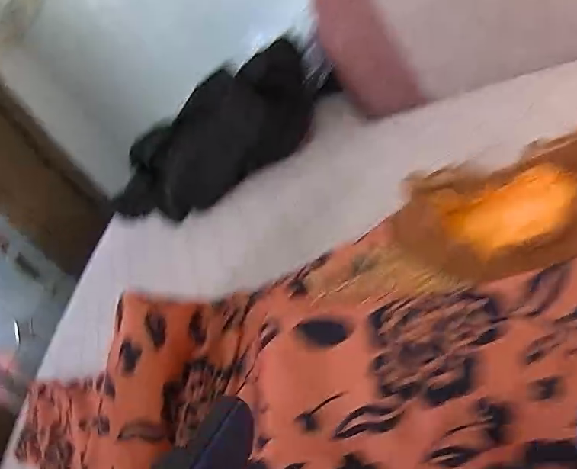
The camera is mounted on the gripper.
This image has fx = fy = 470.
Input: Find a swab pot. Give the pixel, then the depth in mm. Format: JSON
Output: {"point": null, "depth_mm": null}
Input: Locate any garment with one point. Format: JSON
Output: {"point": [557, 418]}
